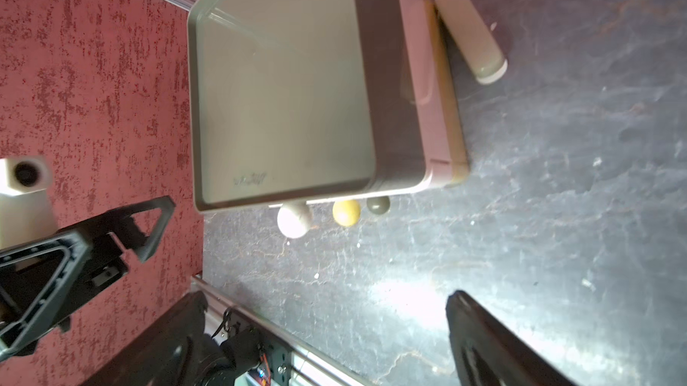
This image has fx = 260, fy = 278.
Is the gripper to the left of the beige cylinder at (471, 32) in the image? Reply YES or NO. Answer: YES.
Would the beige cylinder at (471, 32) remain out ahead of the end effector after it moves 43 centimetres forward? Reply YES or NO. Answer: NO.
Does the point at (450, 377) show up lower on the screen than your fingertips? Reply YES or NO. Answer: YES.
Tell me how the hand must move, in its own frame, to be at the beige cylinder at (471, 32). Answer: Right: 14.8 centimetres / up: 8.3 centimetres / forward: 22.1 centimetres.
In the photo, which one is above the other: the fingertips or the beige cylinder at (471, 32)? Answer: The beige cylinder at (471, 32).
